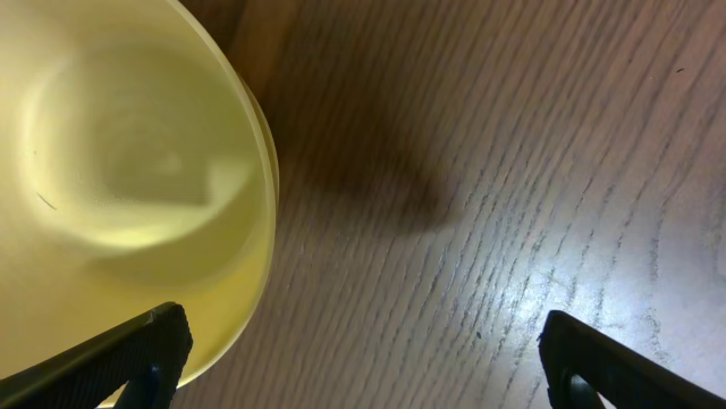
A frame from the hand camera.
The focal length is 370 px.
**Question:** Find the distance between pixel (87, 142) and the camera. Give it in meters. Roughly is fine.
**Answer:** Looks like 0.13 m.

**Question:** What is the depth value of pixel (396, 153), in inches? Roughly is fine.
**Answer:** That's 5 in.

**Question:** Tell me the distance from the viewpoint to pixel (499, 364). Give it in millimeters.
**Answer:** Somewhere near 141 mm.

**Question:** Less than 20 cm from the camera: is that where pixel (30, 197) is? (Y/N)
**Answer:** Y

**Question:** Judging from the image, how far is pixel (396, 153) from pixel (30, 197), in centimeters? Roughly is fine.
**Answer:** Around 13 cm.

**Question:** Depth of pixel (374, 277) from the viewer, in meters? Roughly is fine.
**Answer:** Its depth is about 0.14 m.

